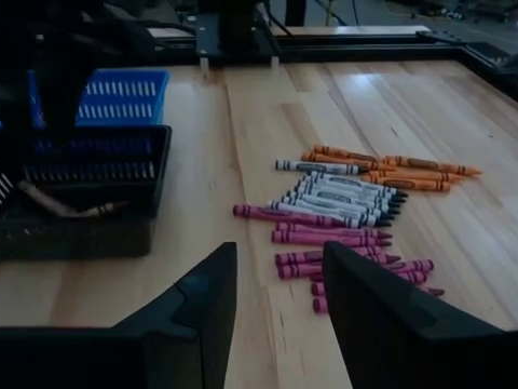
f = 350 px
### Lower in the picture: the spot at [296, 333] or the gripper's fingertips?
The spot at [296, 333] is lower in the picture.

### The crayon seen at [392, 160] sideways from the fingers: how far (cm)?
My estimate is 13.3 cm to the right.

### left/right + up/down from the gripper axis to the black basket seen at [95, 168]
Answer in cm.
To center the black basket seen at [95, 168] on the tool axis, the gripper moves 14.4 cm to the left and 2.9 cm down.

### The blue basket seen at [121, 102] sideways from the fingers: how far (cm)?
My estimate is 14.9 cm to the left.

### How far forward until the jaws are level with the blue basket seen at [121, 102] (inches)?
The blue basket seen at [121, 102] is 11.9 in ahead.

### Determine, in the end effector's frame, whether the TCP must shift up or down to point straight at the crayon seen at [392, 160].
In the tool frame, pointing straight at the crayon seen at [392, 160] requires the gripper to move down.

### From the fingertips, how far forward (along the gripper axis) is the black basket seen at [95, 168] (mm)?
It's 201 mm.

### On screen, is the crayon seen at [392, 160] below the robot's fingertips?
No.

